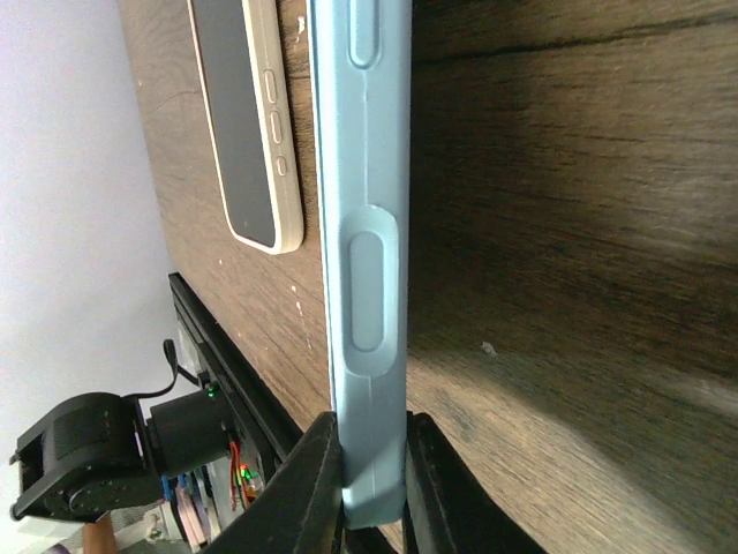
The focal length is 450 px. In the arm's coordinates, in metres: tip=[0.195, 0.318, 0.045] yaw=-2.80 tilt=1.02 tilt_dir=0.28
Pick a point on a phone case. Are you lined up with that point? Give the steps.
Phone case: pixel (360, 37)
Going straight down, the gripper lands at: (488, 390)
Error right in the image: about 0.008 m, after correcting for the viewing angle (in raw pixels, the point is left of the landing spot)
Error up in the image: about 0.074 m
Image right, in the arm's axes = (cos(yaw), sin(yaw)) = (cos(-2.80), sin(-2.80)) = (-0.942, -0.335)
Image up, in the arm's axes = (-sin(yaw), cos(yaw)) = (0.335, -0.942)
Move = error right * image right + error up * image up = 0.008 * (-0.942, -0.335) + 0.074 * (0.335, -0.942) = (0.017, -0.072) m
New position = tip + move = (0.195, 0.318) + (0.017, -0.072) = (0.212, 0.246) m
Length of the move = sqrt(0.017^2 + (-0.072)^2) = 0.074 m
Lined up (within 0.02 m)? 0.074 >= 0.02, so no
